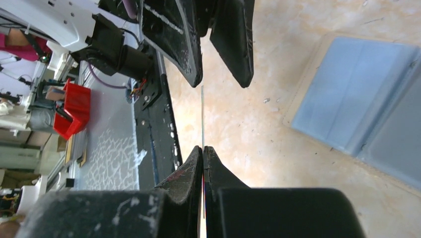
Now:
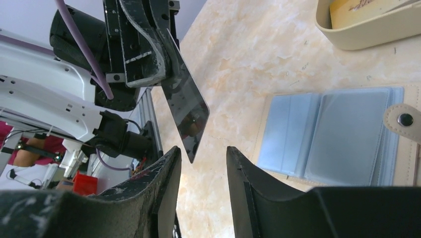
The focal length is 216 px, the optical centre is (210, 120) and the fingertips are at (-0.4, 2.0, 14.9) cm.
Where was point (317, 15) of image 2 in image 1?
out of view
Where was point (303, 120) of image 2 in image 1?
[377, 81]
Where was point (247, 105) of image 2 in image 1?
[289, 40]
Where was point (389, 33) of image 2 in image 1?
out of view
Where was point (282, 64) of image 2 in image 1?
out of view
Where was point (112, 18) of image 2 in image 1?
out of view
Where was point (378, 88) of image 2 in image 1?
out of view
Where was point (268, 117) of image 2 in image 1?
[322, 64]
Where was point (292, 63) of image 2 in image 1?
out of view
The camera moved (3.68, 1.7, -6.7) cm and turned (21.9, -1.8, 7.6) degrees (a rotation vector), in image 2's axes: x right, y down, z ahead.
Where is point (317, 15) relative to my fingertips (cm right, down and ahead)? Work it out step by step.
Match in image 1: out of view, so can't triangulate
Depth: about 23.2 cm
Right of the camera: about 11.7 cm
Down from the camera: about -11.5 cm
From the fingertips = (right, down, depth) - fingertips = (11.7, -11.5, 23.2) - (-0.4, 2.0, 14.9) = (12.1, -13.5, 8.3) cm
Between the fingers? no
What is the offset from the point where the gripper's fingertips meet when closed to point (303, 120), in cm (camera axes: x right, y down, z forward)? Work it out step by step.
Match in image 1: (377, 81)
Lens distortion: small
Without the rotation = (377, 81) rotated by (-21.9, 1.8, -7.6) degrees = (384, 142)
Shift in x = 384 - 303 = 81 px
Pixels from centre = 384 - 210 = 174 px
Depth = (focal length * move right - pixels from centre * move ahead) / shift = (216 * 3.68 - 174 * (-6.7)) / 81 = (794.88 - (-1165.8)) / 81 = 1960.68 / 81 = 24.2 cm
Right of the camera = (x - centre x) * depth / focal length = (303 - 210) * 24.2 / 216 = 10.4 cm
Down from the camera = (y - centre y) * depth / focal length = (120 - 120) * 24.2 / 216 = 0.0 cm
From the fingertips = (right, down, depth) - fingertips = (10.4, 0.0, 24.2) - (-0.4, 2.0, 14.9) = (10.8, -2.0, 9.3) cm
Between the fingers? no
